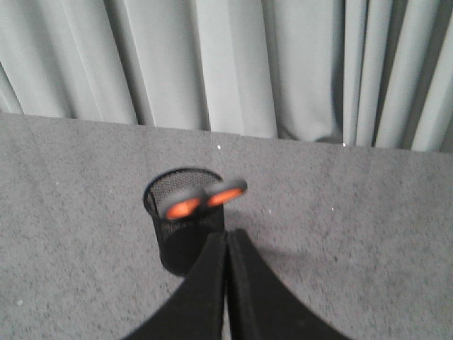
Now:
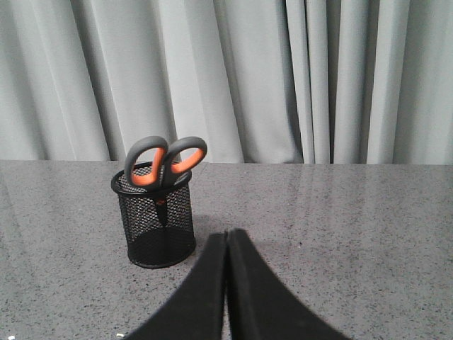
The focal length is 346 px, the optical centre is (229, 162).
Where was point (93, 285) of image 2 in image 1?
[128, 293]
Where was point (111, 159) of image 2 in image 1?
[138, 121]
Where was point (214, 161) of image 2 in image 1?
[246, 133]
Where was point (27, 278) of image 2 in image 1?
[65, 278]
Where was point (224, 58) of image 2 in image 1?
[263, 23]
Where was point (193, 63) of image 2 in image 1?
[228, 29]
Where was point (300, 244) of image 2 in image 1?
[335, 259]
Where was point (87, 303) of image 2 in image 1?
[123, 315]
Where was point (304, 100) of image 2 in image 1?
[351, 76]
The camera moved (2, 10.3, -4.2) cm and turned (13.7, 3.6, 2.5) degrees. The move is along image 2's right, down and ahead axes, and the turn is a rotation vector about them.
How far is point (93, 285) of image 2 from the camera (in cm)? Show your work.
Same point in image 1: (128, 293)
Lens distortion: small
Without the rotation = (128, 293) rotated by (-13.7, -3.6, -2.5) degrees = (97, 410)
Parallax in y = 410 − 285 = 125 px
Pixels from centre = 410 − 162 = 248 px
Depth = (focal length × move down − pixels from centre × move ahead) / parallax = (346 × 10.3 − 248 × (-4.2)) / 125 = (3563.8 − (-1041.6)) / 125 = 4605.4 / 125 = 36.8 cm
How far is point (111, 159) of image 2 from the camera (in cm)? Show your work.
Same point in image 1: (138, 121)
Lens distortion: small
Without the rotation = (138, 121) rotated by (-13.7, -3.6, -2.5) degrees = (114, 209)
Parallax in y = 209 − 159 = 50 px
Pixels from centre = 209 − 162 = 47 px
Depth = (focal length × move down − pixels from centre × move ahead) / parallax = (346 × 10.3 − 47 × (-4.2)) / 50 = (3563.8 − (-197.4)) / 50 = 3761.2 / 50 = 75.2 cm
